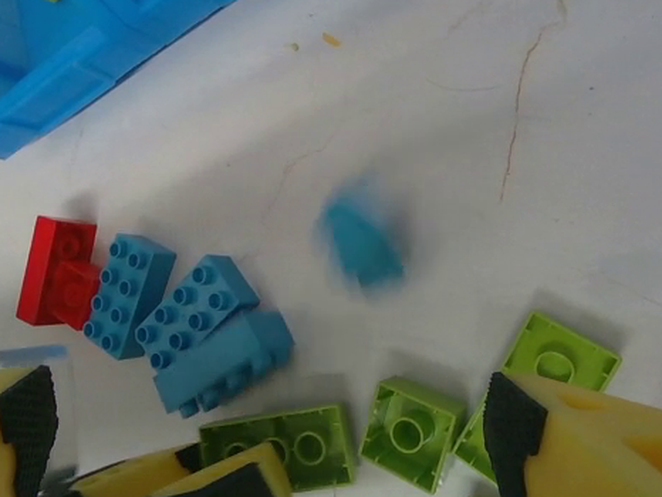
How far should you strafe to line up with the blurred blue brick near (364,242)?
43 millimetres right
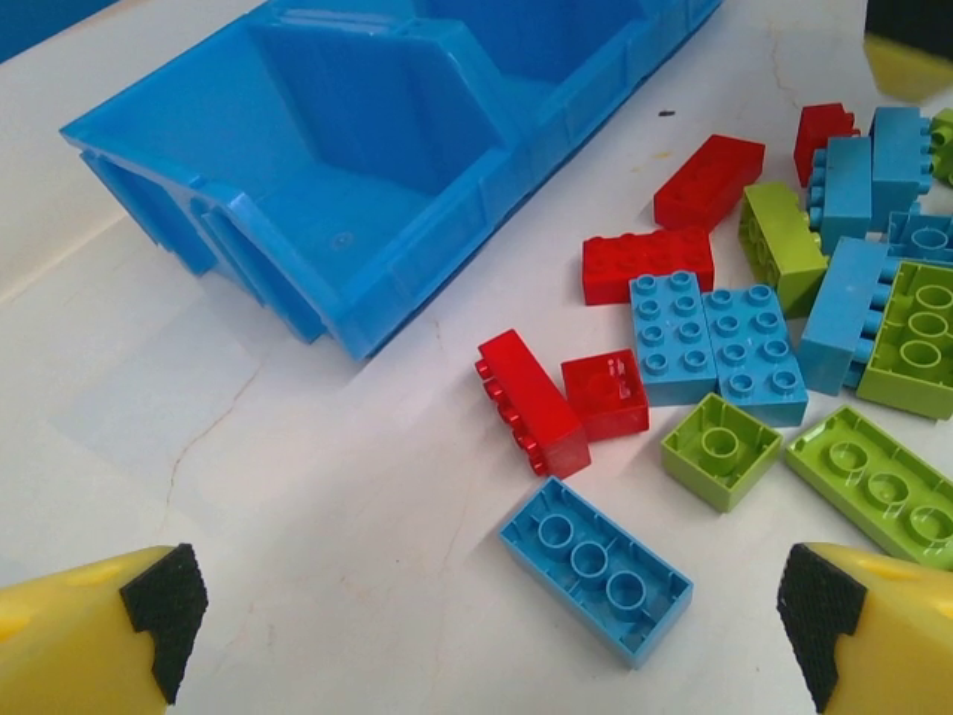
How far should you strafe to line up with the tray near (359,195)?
90 millimetres left
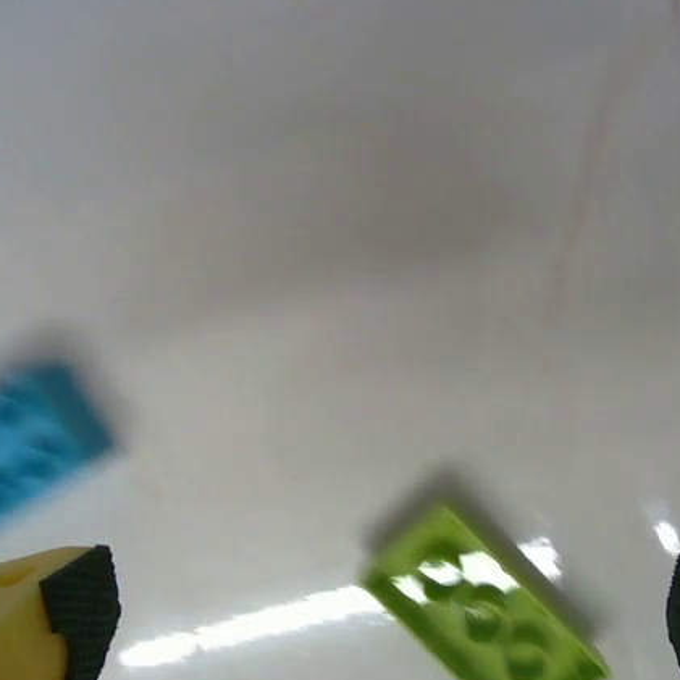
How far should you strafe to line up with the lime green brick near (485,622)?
25 millimetres right
